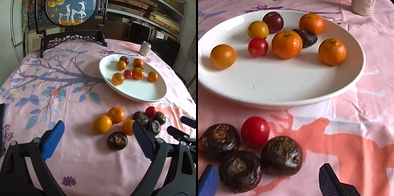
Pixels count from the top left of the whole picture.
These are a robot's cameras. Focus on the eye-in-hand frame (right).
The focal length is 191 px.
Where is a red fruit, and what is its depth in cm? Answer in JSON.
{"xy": [255, 130], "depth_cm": 18.4}
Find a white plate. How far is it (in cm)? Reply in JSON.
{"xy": [272, 89], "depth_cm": 24.1}
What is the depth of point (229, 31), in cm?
32.0
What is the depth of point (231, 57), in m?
0.26
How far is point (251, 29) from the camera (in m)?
0.29
